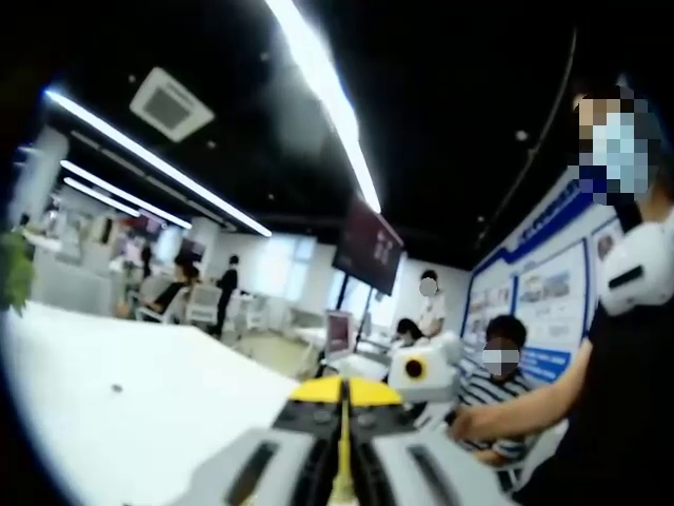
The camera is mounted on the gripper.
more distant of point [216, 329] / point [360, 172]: Point [216, 329].
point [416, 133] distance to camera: 1.82 m.
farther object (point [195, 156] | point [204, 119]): Point [195, 156].
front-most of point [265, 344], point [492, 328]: Point [492, 328].
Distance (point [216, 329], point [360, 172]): 3.10 m.
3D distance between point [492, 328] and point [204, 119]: 2.86 m.
